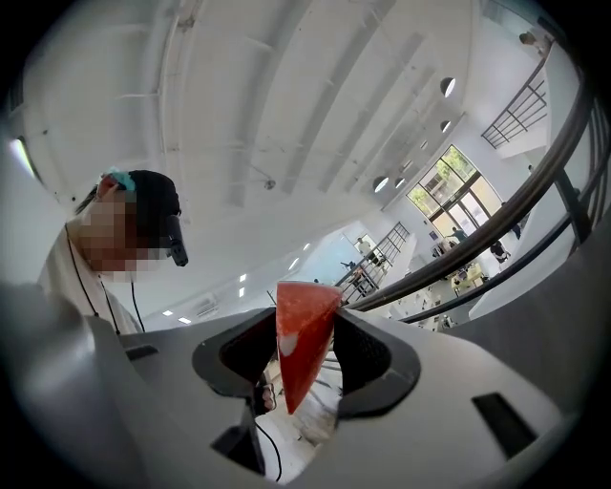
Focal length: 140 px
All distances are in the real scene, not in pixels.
Please estimate how far the spot at pixel [409, 312] lies from the spot at pixel [185, 226].
=> 5.62m
Please estimate how far the spot at pixel [306, 201] lies from the spot at pixel [388, 170].
=> 4.18m
Please estimate how far the spot at pixel [255, 171] lies from the spot at pixel [319, 135].
=> 1.62m
